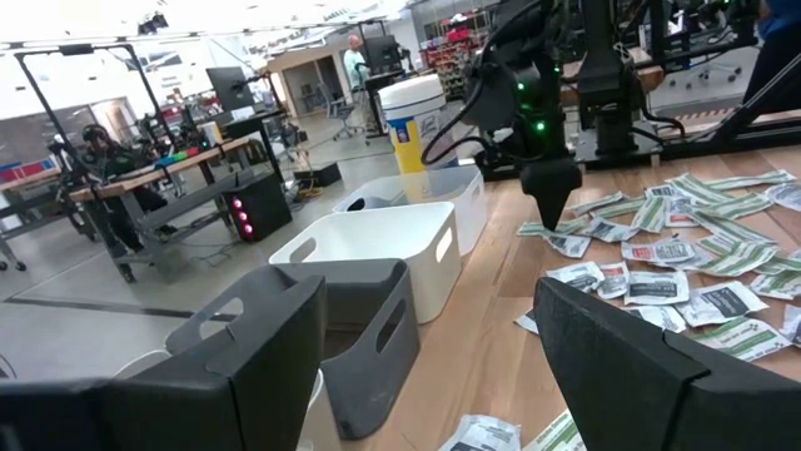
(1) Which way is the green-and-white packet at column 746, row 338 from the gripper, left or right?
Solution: Right.
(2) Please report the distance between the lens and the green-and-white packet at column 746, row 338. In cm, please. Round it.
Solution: 29cm.
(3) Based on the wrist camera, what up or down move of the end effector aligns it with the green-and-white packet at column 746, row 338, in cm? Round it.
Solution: Down by 12cm.
